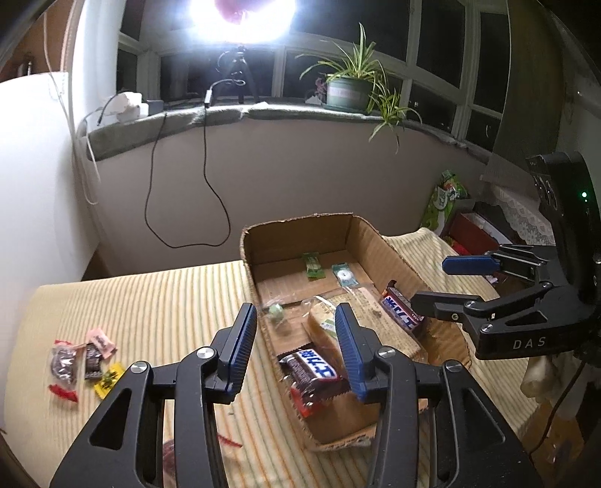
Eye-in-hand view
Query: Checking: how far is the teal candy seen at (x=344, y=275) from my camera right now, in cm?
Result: 31 centimeters or so.
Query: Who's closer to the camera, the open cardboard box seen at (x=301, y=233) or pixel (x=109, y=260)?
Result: That's the open cardboard box seen at (x=301, y=233).
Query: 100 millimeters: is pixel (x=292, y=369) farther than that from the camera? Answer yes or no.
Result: yes
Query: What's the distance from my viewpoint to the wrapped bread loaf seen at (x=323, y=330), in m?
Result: 0.21 meters, roughly.
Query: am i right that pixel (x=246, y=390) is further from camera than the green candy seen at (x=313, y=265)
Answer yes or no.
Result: no
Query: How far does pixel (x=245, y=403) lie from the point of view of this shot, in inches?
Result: Looks like 7 inches.
